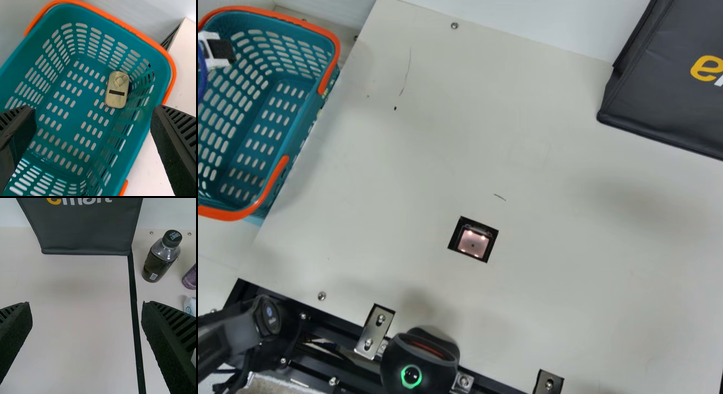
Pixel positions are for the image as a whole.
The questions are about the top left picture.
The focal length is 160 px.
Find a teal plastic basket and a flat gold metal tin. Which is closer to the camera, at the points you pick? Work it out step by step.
Teal plastic basket: at (160, 71), depth ≈ 32.3 cm
Flat gold metal tin: at (117, 90), depth ≈ 43.3 cm
Comparison: 32.3 < 43.3
Closer to the camera: teal plastic basket
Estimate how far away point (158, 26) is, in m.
0.459
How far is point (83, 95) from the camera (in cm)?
46.5
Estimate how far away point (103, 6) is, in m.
0.495
